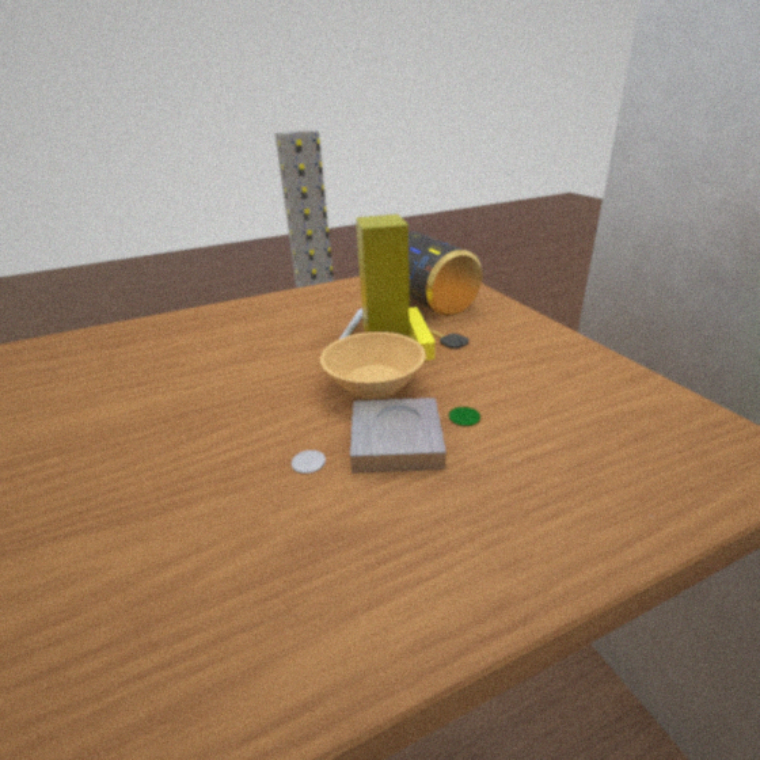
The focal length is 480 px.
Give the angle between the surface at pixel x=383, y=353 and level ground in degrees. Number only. 52
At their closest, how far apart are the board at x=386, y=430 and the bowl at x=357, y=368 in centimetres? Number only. 0.9
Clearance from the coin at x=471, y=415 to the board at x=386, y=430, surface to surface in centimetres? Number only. 1.0
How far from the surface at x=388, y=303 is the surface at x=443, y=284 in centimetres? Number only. 7.8
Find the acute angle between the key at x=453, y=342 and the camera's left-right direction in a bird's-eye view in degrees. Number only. 51
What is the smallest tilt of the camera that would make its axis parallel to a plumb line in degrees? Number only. 59
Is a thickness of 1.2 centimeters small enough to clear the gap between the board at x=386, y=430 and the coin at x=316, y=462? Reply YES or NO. YES.
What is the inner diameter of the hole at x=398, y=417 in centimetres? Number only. 3.2
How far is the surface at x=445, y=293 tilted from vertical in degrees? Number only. 0
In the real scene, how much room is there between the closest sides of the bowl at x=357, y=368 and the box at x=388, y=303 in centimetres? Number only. 3.3
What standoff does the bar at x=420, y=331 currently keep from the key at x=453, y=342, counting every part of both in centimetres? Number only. 0.7
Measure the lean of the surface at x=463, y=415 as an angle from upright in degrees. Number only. 90
